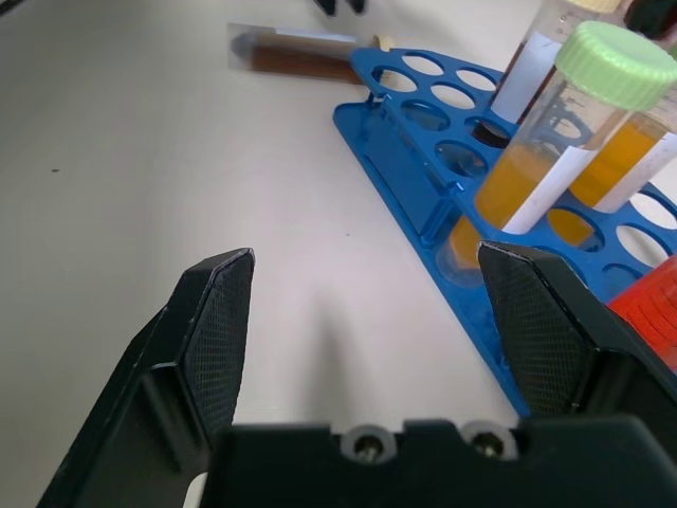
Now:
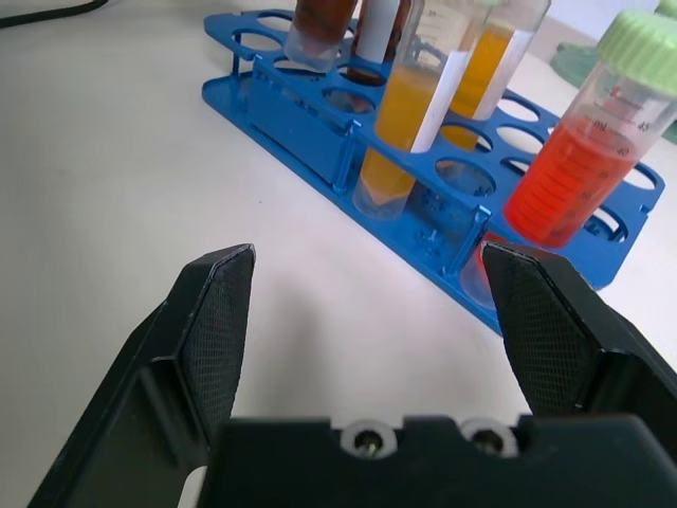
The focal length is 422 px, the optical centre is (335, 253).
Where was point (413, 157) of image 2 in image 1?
[504, 235]
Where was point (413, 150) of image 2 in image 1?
[505, 230]
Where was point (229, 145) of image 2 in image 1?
[339, 170]
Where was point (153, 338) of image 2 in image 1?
on the gripper
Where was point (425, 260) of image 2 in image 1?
[488, 341]
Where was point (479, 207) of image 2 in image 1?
hidden
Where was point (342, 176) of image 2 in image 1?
[431, 230]
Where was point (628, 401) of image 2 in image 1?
on the gripper
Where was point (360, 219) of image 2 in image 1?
[436, 278]
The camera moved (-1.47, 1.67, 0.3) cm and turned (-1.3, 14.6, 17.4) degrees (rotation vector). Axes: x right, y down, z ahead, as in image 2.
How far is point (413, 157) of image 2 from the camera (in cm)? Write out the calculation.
In image 1: (504, 235)
Lens distortion: small
With the camera's turn undone = (504, 235) rotated by (1.3, -14.6, -17.4) degrees = (377, 196)
Shift in y = 196 - 157 = 39 px
Pixels from centre = 196 - 253 = -57 px
Depth = (focal length * move down - pixels from centre * move ahead) / shift = (422 * 1.67 - (-57) * 0.3) / 39 = (704.74 - (-17.1)) / 39 = 721.84 / 39 = 18.5 cm
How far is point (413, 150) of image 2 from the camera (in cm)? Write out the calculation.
In image 1: (505, 230)
Lens distortion: small
With the camera's turn undone = (505, 230) rotated by (1.3, -14.6, -17.4) degrees = (376, 191)
Shift in y = 191 - 150 = 41 px
Pixels from centre = 191 - 253 = -62 px
Depth = (focal length * move down - pixels from centre * move ahead) / shift = (422 * 1.67 - (-62) * 0.3) / 41 = (704.74 - (-18.6)) / 41 = 723.34 / 41 = 17.6 cm
